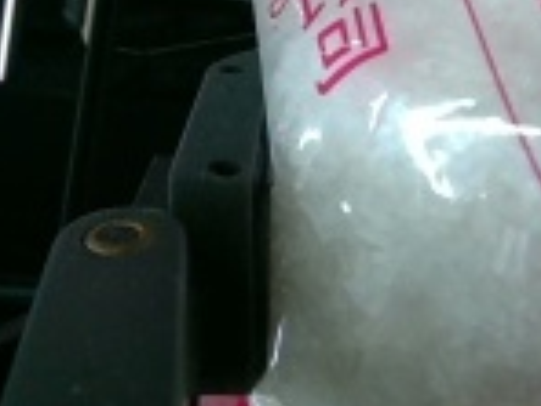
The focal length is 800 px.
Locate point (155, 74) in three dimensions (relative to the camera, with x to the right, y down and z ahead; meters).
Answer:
(-0.266, -0.302, 1.869)

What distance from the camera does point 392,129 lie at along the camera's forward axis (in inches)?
3.25

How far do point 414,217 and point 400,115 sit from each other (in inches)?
0.45

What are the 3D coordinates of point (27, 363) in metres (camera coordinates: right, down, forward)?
(-0.019, 0.012, 0.066)

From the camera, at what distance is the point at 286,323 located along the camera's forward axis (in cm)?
9.0

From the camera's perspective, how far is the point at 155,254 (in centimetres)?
7.9

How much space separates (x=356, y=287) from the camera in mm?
83

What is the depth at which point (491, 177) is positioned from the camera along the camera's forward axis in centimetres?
7.4

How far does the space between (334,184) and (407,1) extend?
0.023 meters

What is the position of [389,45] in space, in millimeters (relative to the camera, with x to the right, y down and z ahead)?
(13, -18, 87)

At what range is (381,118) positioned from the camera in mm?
84

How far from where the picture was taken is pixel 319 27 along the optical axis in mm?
95

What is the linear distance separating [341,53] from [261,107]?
2.2 centimetres

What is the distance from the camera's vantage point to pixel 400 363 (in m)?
0.079

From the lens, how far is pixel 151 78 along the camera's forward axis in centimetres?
187.2

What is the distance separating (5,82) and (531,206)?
1.757 meters
